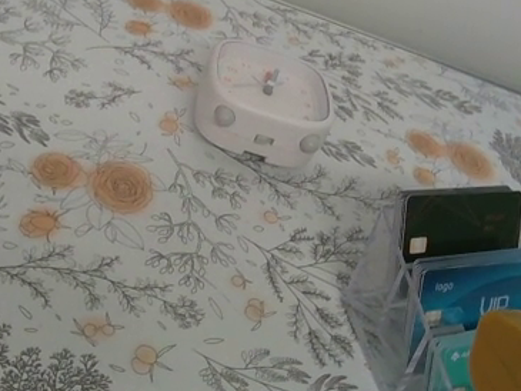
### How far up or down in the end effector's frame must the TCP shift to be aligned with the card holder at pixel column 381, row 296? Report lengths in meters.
0.139 m down

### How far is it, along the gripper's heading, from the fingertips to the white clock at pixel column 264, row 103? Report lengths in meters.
0.281 m

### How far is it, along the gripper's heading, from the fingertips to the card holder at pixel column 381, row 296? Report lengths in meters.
0.169 m

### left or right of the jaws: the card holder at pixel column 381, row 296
Right

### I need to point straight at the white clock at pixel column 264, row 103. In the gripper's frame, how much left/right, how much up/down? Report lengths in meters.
0.047 m to the right / 0.072 m down

